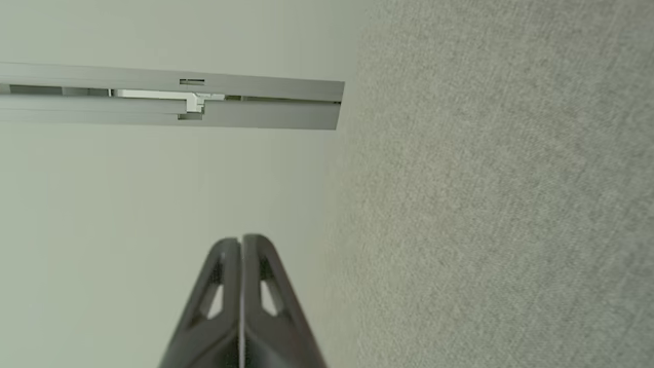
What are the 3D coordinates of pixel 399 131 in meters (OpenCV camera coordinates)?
(0.040, -0.030, 0.304)

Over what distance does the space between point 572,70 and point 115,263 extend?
78.7 centimetres

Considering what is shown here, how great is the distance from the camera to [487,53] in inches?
9.04

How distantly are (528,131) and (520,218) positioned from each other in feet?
0.107

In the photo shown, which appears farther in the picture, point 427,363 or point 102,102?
point 102,102

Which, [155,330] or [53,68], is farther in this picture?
[155,330]

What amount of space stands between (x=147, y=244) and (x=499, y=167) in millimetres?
706

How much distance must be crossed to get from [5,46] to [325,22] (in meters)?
0.432

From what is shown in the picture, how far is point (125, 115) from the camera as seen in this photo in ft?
2.288

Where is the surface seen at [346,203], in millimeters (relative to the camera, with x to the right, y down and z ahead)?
(14, 14, 390)

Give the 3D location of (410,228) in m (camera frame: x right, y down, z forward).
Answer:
(0.043, 0.024, 0.283)

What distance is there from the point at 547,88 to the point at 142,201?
68.4 centimetres

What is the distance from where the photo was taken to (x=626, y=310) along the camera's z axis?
164 mm

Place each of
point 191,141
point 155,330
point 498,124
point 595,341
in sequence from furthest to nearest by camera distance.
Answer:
point 155,330
point 191,141
point 498,124
point 595,341

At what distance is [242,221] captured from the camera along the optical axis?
2.734 feet

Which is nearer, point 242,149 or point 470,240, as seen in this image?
point 470,240

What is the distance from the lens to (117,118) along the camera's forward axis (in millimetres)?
697

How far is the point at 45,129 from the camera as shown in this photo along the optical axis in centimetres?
67.5

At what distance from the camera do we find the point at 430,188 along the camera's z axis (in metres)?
0.267

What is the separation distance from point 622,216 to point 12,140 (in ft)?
2.431

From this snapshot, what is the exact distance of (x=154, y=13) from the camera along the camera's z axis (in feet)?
2.114

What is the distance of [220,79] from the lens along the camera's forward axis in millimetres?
709

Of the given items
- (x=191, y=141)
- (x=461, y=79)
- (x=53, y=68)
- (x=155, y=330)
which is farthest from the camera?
(x=155, y=330)
